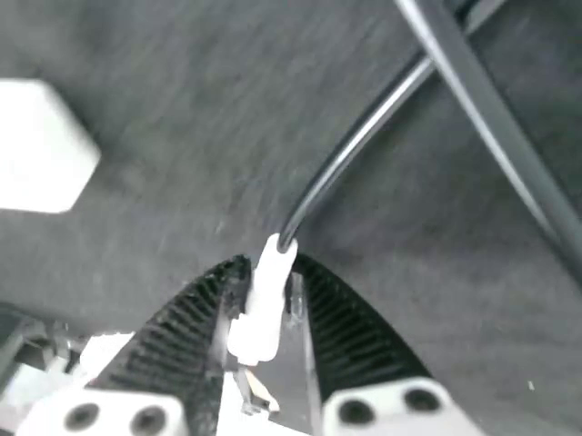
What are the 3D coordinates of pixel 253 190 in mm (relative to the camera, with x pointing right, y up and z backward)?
(-9, 6, -118)

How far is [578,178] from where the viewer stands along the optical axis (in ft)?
0.296

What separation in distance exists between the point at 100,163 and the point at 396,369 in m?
0.100

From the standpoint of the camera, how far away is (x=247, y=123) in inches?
3.93

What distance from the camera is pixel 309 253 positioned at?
0.442 ft

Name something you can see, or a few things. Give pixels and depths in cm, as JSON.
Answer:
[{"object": "white plug", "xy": [254, 327], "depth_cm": 12.5}, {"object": "black cloth", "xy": [182, 135], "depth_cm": 10.8}]

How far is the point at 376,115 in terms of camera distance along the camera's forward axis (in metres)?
0.083

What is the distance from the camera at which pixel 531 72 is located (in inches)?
2.97

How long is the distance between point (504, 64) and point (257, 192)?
0.067 metres

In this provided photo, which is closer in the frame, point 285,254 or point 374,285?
point 285,254

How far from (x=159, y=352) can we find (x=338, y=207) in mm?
58

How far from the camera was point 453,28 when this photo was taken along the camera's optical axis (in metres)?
0.060

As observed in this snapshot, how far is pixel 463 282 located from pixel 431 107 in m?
0.066

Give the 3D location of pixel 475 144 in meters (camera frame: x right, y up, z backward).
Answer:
(0.041, 0.015, -0.090)

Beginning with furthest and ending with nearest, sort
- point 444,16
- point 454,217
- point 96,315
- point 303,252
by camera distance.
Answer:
point 96,315 → point 303,252 → point 454,217 → point 444,16

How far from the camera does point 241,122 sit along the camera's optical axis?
0.327 feet

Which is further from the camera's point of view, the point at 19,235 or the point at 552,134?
the point at 19,235

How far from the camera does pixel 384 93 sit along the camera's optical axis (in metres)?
0.082
